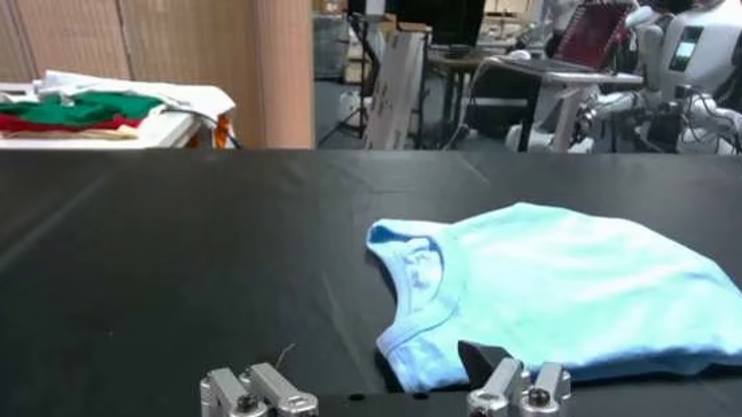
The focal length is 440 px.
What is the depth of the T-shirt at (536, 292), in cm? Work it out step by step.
Physical size ~ 27.5 cm
Endpoints: (395, 302), (732, 280)
Size in pixels = sqrt((732 - 395)**2 + (302 - 280)**2) = 338 px
Depth = focal length * physical size / size in pixels = 440 * 27.5 / 338 = 35.8 cm
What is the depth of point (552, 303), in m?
0.33
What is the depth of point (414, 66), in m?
2.40
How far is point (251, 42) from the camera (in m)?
1.82
